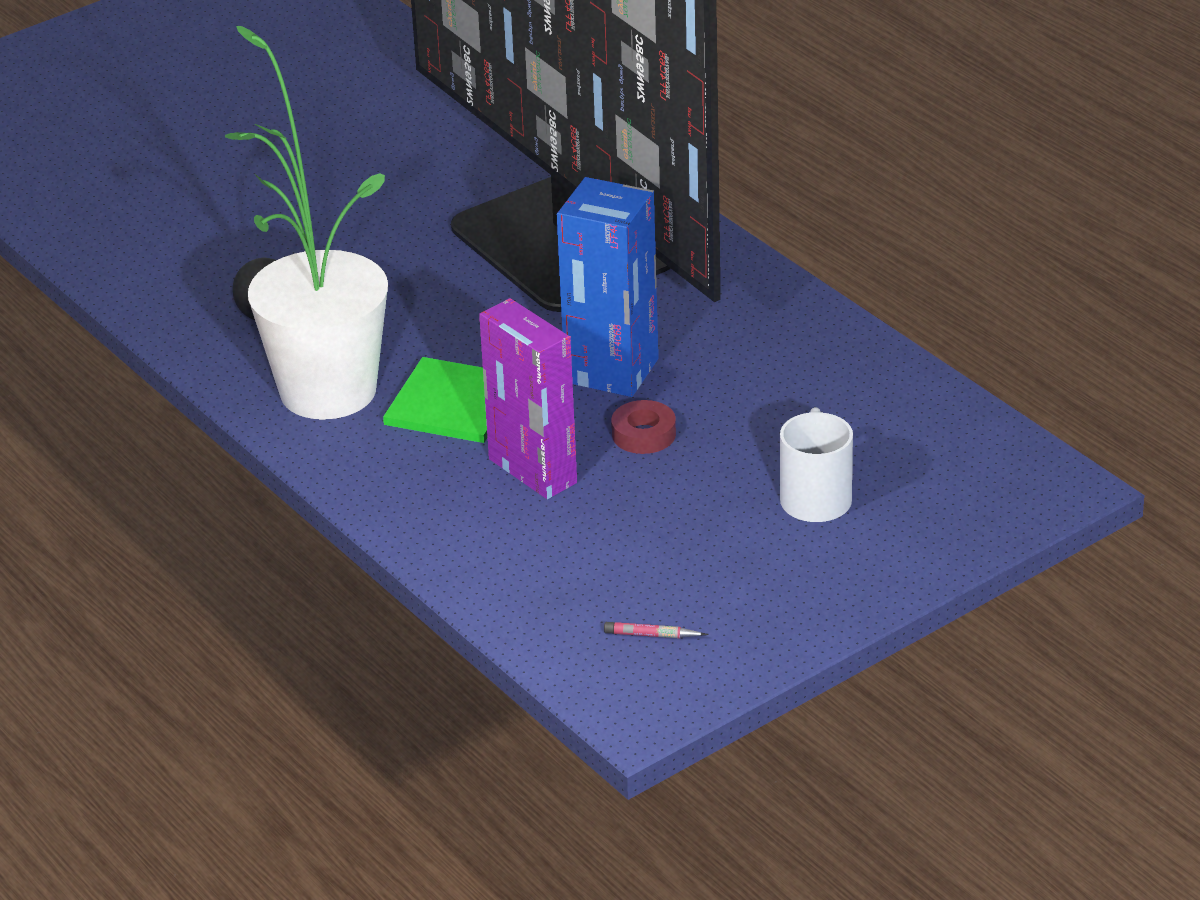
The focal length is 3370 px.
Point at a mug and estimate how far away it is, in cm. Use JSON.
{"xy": [816, 466], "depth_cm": 317.8}
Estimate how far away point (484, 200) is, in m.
3.69
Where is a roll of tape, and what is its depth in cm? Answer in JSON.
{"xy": [647, 436], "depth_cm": 330.5}
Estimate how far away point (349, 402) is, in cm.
337.0
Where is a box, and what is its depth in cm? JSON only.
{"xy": [528, 397], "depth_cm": 320.5}
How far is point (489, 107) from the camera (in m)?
3.63
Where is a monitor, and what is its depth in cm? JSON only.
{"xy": [586, 120], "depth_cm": 345.8}
